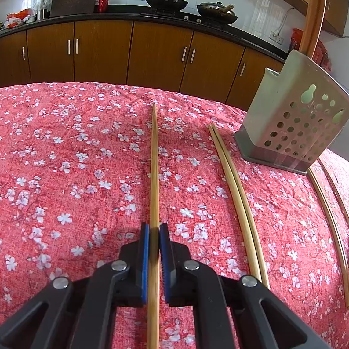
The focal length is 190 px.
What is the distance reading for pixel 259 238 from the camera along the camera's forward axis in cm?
14.8

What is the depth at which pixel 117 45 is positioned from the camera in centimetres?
94.7

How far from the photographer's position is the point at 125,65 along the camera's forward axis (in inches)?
41.96

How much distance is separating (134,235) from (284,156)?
0.207m

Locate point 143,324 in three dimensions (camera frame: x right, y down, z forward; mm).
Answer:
(-15, 89, 84)

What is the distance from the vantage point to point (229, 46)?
3.347 feet

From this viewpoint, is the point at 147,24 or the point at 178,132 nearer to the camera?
the point at 178,132

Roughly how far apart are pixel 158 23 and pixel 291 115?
1134 mm

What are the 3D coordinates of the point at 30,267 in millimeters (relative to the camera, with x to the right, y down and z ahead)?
(-92, 60, 84)

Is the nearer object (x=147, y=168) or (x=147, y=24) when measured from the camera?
(x=147, y=168)

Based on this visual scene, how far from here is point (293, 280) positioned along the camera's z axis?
124mm

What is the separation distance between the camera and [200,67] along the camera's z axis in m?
1.138

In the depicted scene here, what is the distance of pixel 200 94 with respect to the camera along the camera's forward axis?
1304mm

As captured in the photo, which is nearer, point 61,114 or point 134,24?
point 61,114

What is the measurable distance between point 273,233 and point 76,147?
0.207 metres

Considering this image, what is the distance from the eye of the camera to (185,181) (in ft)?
0.554

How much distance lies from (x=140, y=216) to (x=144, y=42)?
120.9cm
